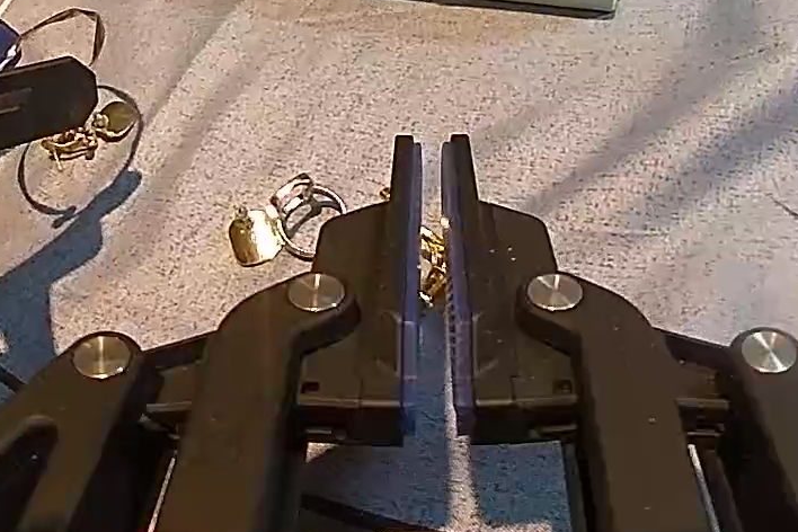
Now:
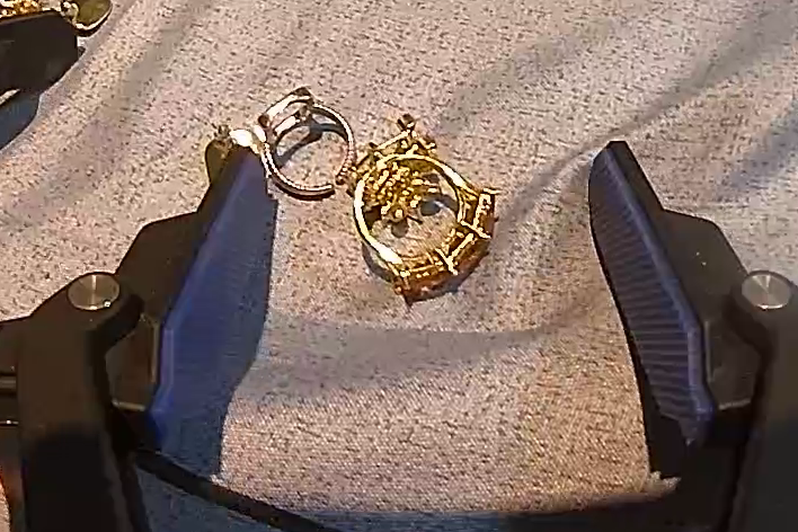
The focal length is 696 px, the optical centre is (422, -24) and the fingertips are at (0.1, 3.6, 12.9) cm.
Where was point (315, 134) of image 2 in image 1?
[316, 210]
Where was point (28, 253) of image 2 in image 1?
[88, 319]
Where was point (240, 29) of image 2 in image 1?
[249, 130]
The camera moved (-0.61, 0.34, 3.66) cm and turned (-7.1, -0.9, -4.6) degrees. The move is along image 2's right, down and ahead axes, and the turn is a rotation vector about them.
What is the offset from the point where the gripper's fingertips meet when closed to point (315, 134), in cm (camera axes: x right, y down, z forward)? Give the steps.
Match in image 1: (316, 210)
Lens distortion: too large to triangulate
Depth ~ 14.0 cm
Right of the camera = (x - centre x) * depth / focal length = (315 - 422) * 14.0 / 696 = -2.2 cm
Down from the camera = (y - centre y) * depth / focal length = (134 - (-24)) * 14.0 / 696 = 3.2 cm
Offset = (right, down, depth) - fingertips = (-2.2, 3.2, 14.0) - (0.1, 3.6, 12.9) = (-2.3, -0.4, 1.1) cm
Between the fingers? maybe
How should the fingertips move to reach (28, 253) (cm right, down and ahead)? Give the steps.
Match in image 1: (88, 319)
Lens distortion: significant, but it mostly cancels in the depth
With the camera's turn undone = (88, 319) rotated by (7.1, 0.9, 4.6) degrees = (95, 190)
Disparity in x = 95 - 28 = 67 px
Pixels from centre = 95 - 422 = -327 px
Depth = (focal length * move right - pixels from centre * move ahead) / disparity = (696 * (-0.61) - (-327) * 3.66) / 67 = (-424.56 - (-1196.82)) / 67 = 772.26 / 67 = 11.5 cm
Right of the camera ~ -7.9 cm
Down from the camera ~ 5.6 cm
Offset = (right, down, depth) - fingertips = (-7.9, 5.6, 11.5) - (0.1, 3.6, 12.9) = (-8.0, 2.0, -1.4) cm
Between the fingers? no
